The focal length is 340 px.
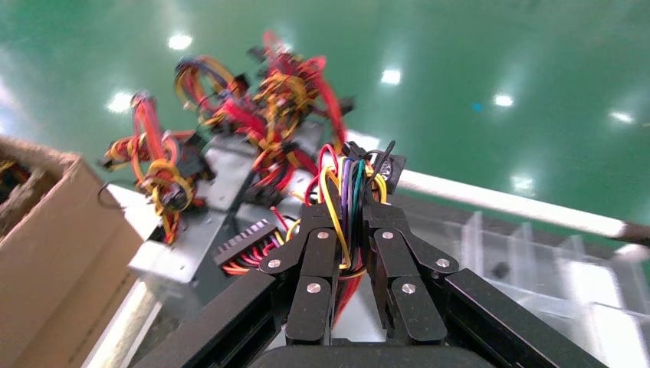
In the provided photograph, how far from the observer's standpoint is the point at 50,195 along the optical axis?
427 mm

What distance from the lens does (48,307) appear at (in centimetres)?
46.9

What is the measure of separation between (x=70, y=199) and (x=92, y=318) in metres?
0.24

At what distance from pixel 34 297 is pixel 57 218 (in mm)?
108

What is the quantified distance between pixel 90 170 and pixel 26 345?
0.816 feet

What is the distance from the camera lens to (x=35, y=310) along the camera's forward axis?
1.470 feet

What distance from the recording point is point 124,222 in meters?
0.57

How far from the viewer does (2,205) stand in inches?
17.60

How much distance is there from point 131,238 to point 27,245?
0.19m

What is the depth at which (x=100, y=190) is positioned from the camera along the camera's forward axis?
486 millimetres

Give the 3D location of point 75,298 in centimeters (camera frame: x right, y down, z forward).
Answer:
(-39.1, 17.2, 51.4)

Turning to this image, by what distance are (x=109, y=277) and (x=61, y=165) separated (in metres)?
0.22

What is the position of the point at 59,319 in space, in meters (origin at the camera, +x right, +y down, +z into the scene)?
(-0.401, 0.197, 0.495)

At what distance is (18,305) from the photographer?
0.42 m

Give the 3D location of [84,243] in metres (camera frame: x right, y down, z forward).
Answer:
(-0.366, 0.084, 0.499)

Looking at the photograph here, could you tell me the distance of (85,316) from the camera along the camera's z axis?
0.55m

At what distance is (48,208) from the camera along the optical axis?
427 millimetres
